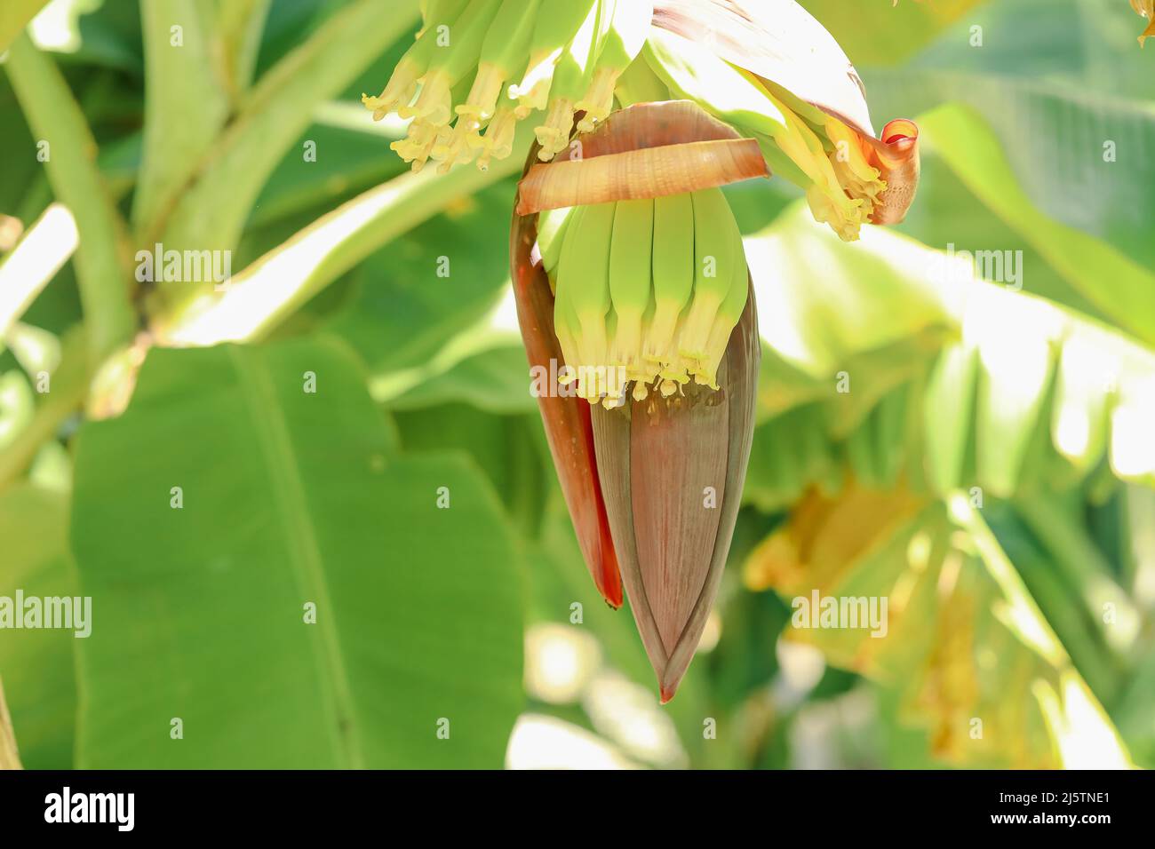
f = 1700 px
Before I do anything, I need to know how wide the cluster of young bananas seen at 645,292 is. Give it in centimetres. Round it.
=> 10 centimeters
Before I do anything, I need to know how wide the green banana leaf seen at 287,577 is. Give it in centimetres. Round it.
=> 45 centimeters
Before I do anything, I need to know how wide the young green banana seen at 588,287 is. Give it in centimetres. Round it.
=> 2 centimeters
